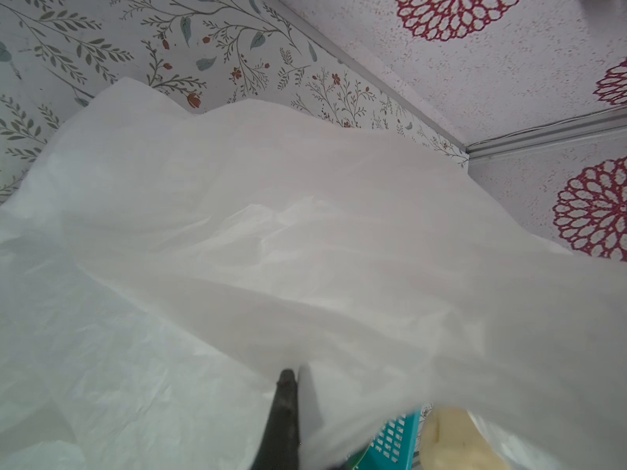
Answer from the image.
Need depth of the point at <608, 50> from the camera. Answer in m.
0.457 m
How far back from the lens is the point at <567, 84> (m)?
0.532 m
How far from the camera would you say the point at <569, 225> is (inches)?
24.5 in
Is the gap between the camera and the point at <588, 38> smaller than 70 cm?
yes
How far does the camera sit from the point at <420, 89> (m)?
0.578 m
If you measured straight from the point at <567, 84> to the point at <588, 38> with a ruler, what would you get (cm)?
10.8 cm
